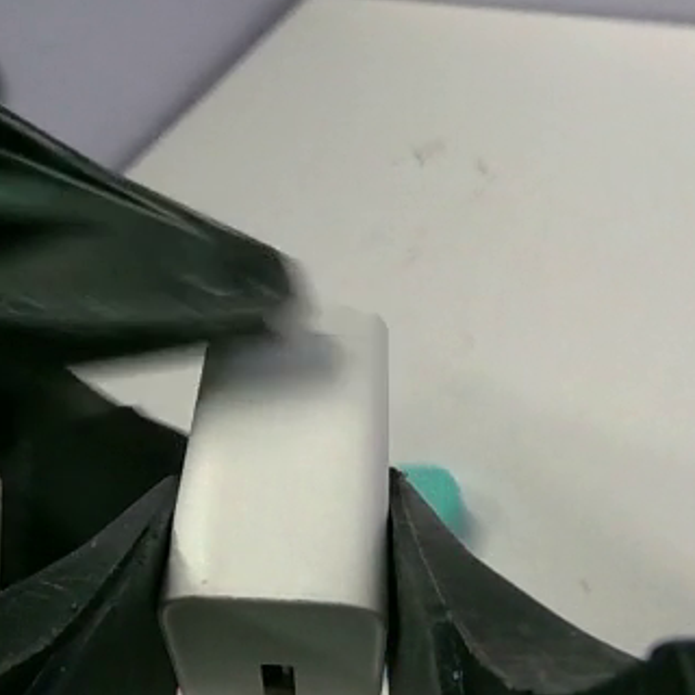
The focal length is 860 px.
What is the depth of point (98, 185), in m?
0.142
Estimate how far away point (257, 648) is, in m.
0.118
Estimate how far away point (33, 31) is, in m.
0.643
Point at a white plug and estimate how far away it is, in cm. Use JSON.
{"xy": [276, 567], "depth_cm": 11.3}
